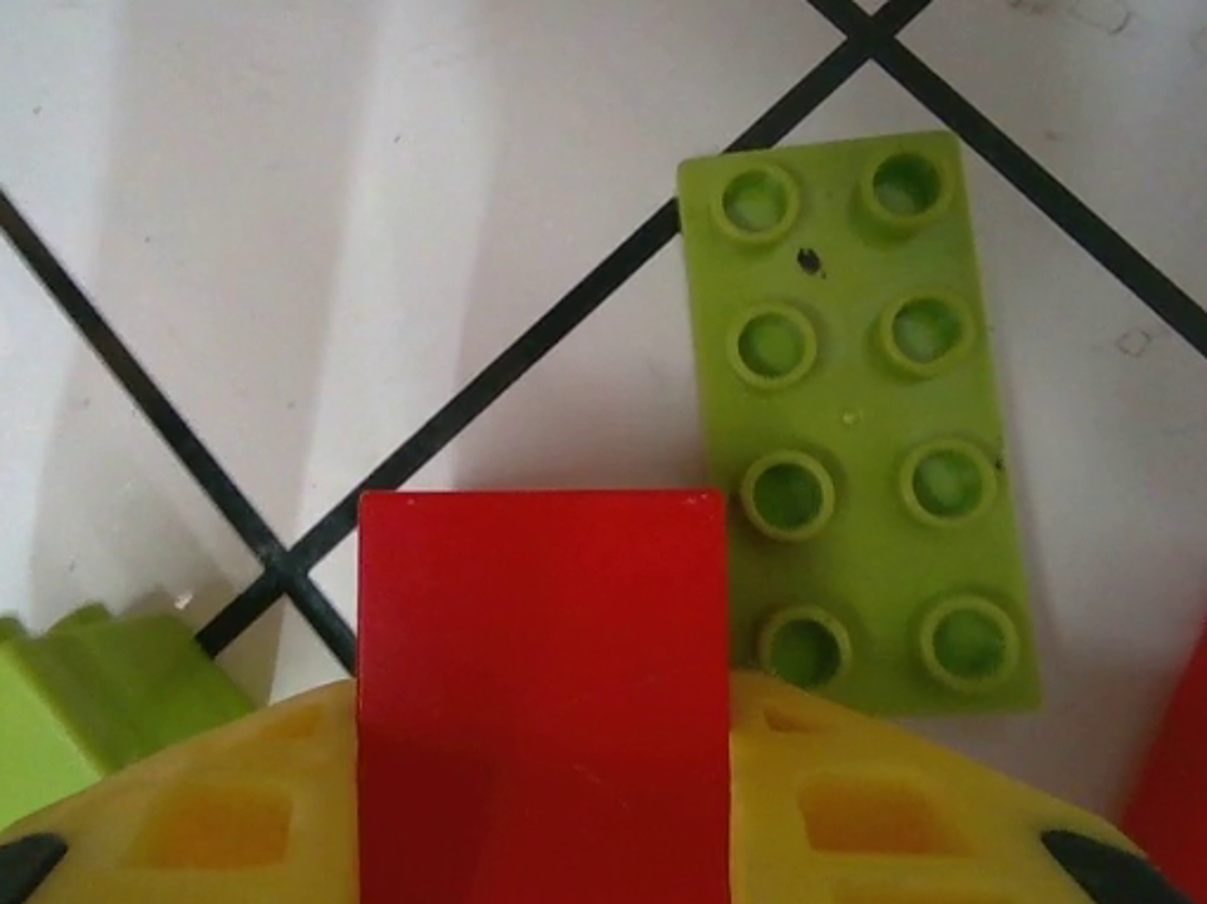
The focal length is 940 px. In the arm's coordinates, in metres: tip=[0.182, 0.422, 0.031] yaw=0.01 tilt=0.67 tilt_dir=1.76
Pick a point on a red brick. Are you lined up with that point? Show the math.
Red brick: at (543, 692)
Where the gripper would land if lowered straight down: (540, 735)
Error right in the image ≈ 0.003 m
Error up in the image ≈ 0.006 m
Image right, in the arm's axes = (cos(yaw), sin(yaw)) = (cos(0.01), sin(0.01)) = (1.000, 0.010)
Image up, in the arm's axes = (-sin(yaw), cos(yaw)) = (-0.010, 1.000)
Move = error right * image right + error up * image up = 0.003 * (1.000, 0.010) + 0.006 * (-0.010, 1.000) = (0.003, 0.006) m
New position = tip + move = (0.182, 0.422) + (0.003, 0.006) = (0.185, 0.428) m
Length of the move = sqrt(0.003^2 + 0.006^2) = 0.007 m
Lined up (within 0.02 m)? 0.007 < 0.02, so yes
